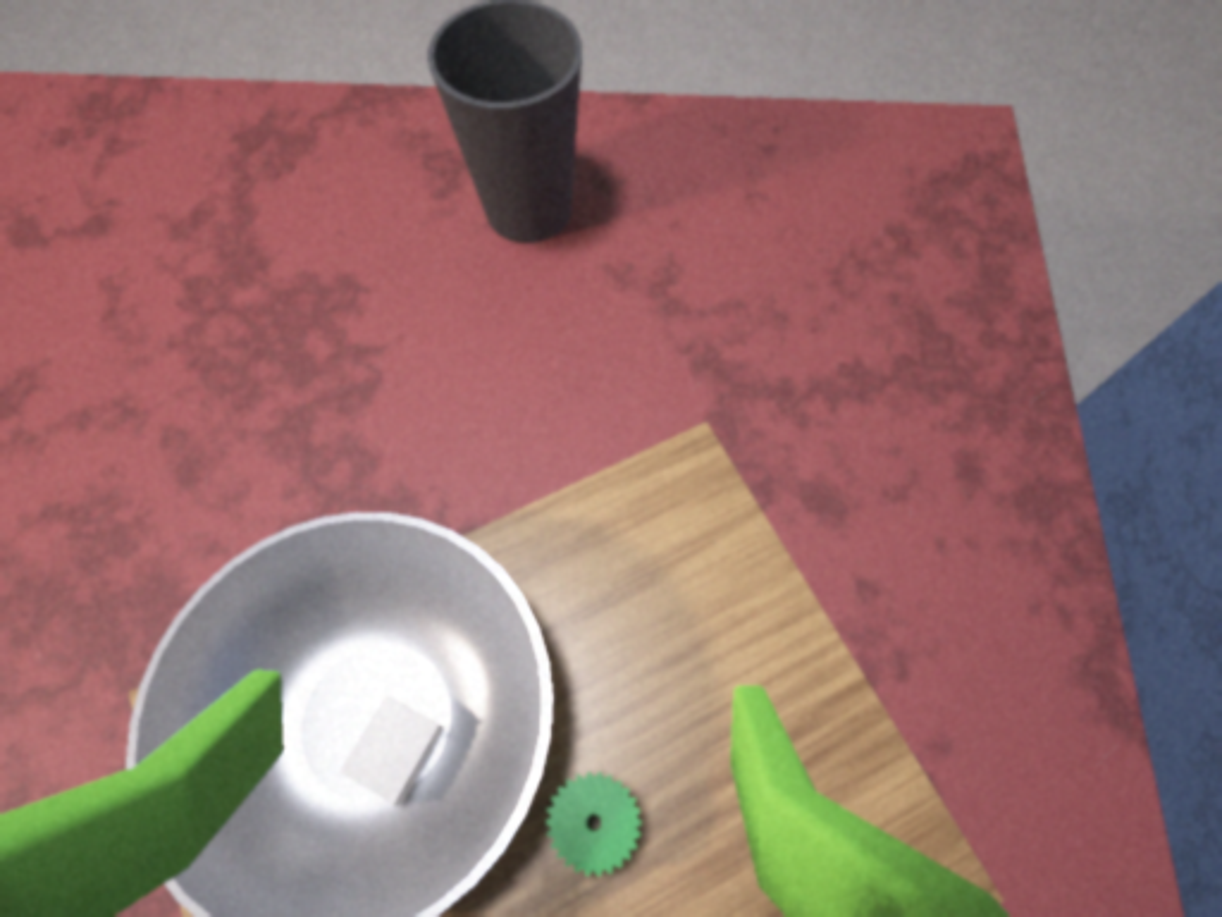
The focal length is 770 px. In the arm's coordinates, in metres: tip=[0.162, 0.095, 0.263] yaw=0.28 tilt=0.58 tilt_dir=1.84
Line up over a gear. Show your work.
Gear: at (576, 832)
Going straight down, the gripper lands at: (574, 768)
Error right in the picture ≈ 0.004 m
Error up in the picture ≈ -0.024 m
Picture right, in the arm's axes = (cos(yaw), sin(yaw)) = (cos(0.28), sin(0.28)) = (0.961, 0.276)
Picture up, in the arm's axes = (-sin(yaw), cos(yaw)) = (-0.276, 0.961)
Move = error right * picture right + error up * picture up = 0.004 * (0.961, 0.276) + (-0.024) * (-0.276, 0.961) = (0.010, -0.022) m
Goal = tip + move = (0.162, 0.095) + (0.010, -0.022) = (0.172, 0.073) m
Length of the move = sqrt(0.010^2 + (-0.022)^2) = 0.024 m
Lined up to begin with (within 0.02 m)? 0.024 >= 0.02, so no
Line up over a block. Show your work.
Block: at (392, 751)
Going straight down, the gripper lands at: (574, 768)
Error right in the picture ≈ -0.076 m
Error up in the picture ≈ 0.004 m
Picture right, in the arm's axes = (cos(yaw), sin(yaw)) = (cos(0.28), sin(0.28)) = (0.961, 0.276)
Picture up, in the arm's axes = (-sin(yaw), cos(yaw)) = (-0.276, 0.961)
Move = error right * picture right + error up * picture up = -0.076 * (0.961, 0.276) + 0.004 * (-0.276, 0.961) = (-0.074, -0.017) m
Goal = tip + move = (0.162, 0.095) + (-0.074, -0.017) = (0.088, 0.078) m
Length of the move = sqrt((-0.074)^2 + (-0.017)^2) = 0.076 m
Lined up to begin with (within 0.02 m)? 0.076 >= 0.02, so no
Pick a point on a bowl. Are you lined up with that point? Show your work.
Bowl: at (337, 665)
Going straight down, the gripper lands at: (574, 768)
Error right in the picture ≈ -0.111 m
Error up in the picture ≈ 0.041 m
Picture right, in the arm's axes = (cos(yaw), sin(yaw)) = (cos(0.28), sin(0.28)) = (0.961, 0.276)
Picture up, in the arm's axes = (-sin(yaw), cos(yaw)) = (-0.276, 0.961)
Move = error right * picture right + error up * picture up = -0.111 * (0.961, 0.276) + 0.041 * (-0.276, 0.961) = (-0.118, 0.009) m
Goal = tip + move = (0.162, 0.095) + (-0.118, 0.009) = (0.044, 0.104) m
Length of the move = sqrt((-0.118)^2 + 0.009^2) = 0.118 m
Lined up (within 0.02 m)? 0.118 >= 0.02, so no
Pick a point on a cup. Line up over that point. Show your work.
Cup: at (521, 134)
Going straight down, the gripper lands at: (574, 768)
Error right in the picture ≈ -0.035 m
Error up in the picture ≈ 0.282 m
Picture right, in the arm's axes = (cos(yaw), sin(yaw)) = (cos(0.28), sin(0.28)) = (0.961, 0.276)
Picture up, in the arm's axes = (-sin(yaw), cos(yaw)) = (-0.276, 0.961)
Move = error right * picture right + error up * picture up = -0.035 * (0.961, 0.276) + 0.282 * (-0.276, 0.961) = (-0.111, 0.261) m
Goal = tip + move = (0.162, 0.095) + (-0.111, 0.261) = (0.051, 0.356) m
Length of the move = sqrt((-0.111)^2 + 0.261^2) = 0.284 m
Lined up to begin with (within 0.02 m)? 0.284 >= 0.02, so no
